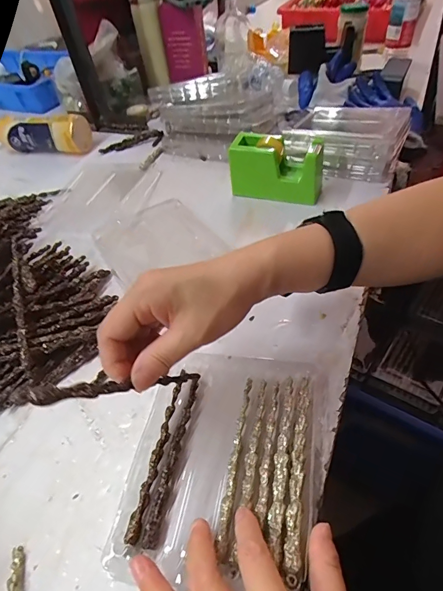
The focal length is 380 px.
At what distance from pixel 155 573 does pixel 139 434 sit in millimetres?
120

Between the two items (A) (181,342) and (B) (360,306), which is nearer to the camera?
(A) (181,342)

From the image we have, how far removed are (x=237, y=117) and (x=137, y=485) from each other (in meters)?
0.596

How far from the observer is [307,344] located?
0.384m

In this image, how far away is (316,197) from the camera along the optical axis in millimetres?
573

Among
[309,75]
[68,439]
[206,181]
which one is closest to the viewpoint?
[68,439]

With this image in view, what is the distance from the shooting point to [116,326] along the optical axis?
0.259 meters

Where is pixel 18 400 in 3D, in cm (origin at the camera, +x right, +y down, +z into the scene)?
(-19.7, 10.3, 36.8)

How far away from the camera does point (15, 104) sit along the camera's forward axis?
3.056 ft

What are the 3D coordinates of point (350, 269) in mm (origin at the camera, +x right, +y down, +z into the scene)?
(106, -21, 309)

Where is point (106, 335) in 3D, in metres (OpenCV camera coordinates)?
(-0.077, 0.028, 0.259)

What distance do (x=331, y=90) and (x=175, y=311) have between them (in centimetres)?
66.4

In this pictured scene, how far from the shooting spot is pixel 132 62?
0.901 metres

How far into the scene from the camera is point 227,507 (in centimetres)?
27.2

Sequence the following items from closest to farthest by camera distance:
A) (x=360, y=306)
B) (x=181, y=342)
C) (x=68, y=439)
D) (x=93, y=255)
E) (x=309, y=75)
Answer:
(x=181, y=342)
(x=68, y=439)
(x=360, y=306)
(x=93, y=255)
(x=309, y=75)

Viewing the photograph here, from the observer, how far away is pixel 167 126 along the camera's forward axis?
2.529 ft

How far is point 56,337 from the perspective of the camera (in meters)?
0.397

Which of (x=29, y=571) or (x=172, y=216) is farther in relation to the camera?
(x=172, y=216)

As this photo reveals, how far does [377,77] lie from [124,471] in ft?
2.648

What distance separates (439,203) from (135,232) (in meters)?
0.385

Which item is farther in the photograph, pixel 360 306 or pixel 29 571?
pixel 360 306

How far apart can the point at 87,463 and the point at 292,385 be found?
191 mm

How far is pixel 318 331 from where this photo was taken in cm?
39.5
